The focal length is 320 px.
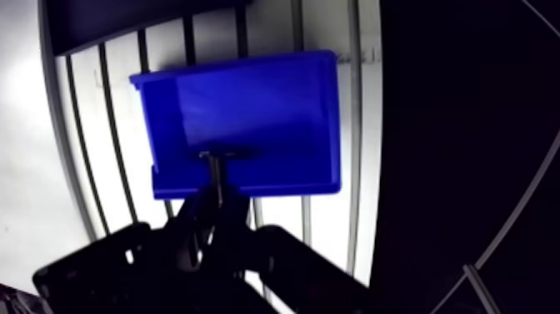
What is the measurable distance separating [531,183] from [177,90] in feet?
5.38

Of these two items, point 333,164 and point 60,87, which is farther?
point 60,87

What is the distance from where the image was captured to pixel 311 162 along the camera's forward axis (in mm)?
272

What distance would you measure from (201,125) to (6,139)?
0.29 metres

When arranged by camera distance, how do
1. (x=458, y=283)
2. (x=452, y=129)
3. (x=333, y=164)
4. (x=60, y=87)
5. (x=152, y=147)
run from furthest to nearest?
1. (x=458, y=283)
2. (x=452, y=129)
3. (x=60, y=87)
4. (x=152, y=147)
5. (x=333, y=164)

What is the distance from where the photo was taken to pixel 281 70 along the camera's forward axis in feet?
0.91

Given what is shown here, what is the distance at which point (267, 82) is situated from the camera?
0.28 meters

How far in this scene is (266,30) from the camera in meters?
0.27

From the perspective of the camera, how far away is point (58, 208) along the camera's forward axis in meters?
0.34

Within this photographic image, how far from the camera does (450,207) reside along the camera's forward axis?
1288 millimetres

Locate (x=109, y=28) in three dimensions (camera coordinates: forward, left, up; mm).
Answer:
(265, 166, 136)

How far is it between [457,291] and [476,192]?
24.97 inches

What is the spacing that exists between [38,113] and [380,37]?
0.38 meters

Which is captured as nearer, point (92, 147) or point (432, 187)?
point (92, 147)

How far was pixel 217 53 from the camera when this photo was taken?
0.28m

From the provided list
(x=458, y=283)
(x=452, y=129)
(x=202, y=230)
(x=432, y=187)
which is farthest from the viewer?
(x=458, y=283)

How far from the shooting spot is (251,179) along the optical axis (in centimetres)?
25.5

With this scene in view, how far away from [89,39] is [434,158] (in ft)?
4.14

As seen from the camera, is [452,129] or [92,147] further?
[452,129]

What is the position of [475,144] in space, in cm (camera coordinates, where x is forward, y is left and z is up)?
(116.4, -84.3, 8.8)

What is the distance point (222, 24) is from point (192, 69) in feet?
0.25

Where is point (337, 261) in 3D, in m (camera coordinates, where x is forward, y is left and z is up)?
(0.344, -0.068, -0.108)

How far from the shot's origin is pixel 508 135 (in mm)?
1133
